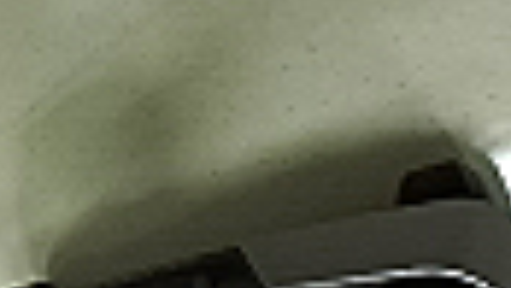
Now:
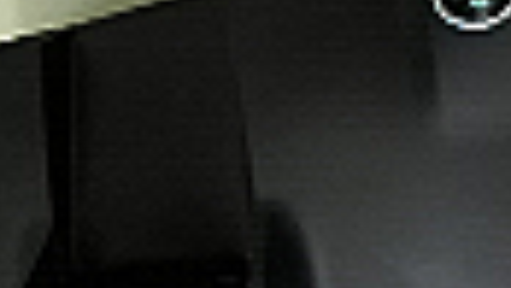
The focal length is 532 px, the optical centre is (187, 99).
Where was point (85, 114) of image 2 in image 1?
out of view
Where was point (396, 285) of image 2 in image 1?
out of view
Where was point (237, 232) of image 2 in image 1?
out of view
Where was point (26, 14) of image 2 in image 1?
[25, 227]
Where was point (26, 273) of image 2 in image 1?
out of view
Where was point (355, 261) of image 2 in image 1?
out of view
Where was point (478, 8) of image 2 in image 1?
out of view
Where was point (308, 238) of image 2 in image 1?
out of view
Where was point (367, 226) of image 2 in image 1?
out of view
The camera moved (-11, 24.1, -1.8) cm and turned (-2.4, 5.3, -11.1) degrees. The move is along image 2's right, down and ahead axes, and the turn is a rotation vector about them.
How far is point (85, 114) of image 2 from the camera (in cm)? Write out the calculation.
In image 1: out of view, so can't triangulate
Estimated depth ≈ 51.6 cm
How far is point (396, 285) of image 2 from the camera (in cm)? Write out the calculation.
In image 1: out of view, so can't triangulate
Estimated depth ≈ 36.1 cm
